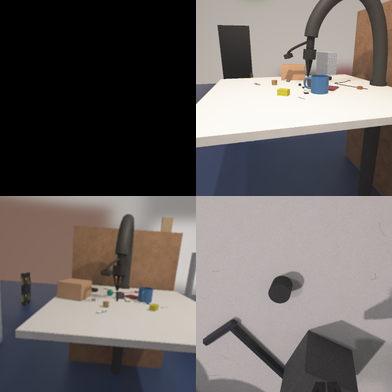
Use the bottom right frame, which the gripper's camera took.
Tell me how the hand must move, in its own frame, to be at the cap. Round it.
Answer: Left by 0.03 m; up by 0.04 m; forward by 0.04 m
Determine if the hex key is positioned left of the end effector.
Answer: Yes
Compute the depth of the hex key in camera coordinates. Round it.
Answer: 0.18 m
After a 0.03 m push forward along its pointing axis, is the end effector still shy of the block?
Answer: No
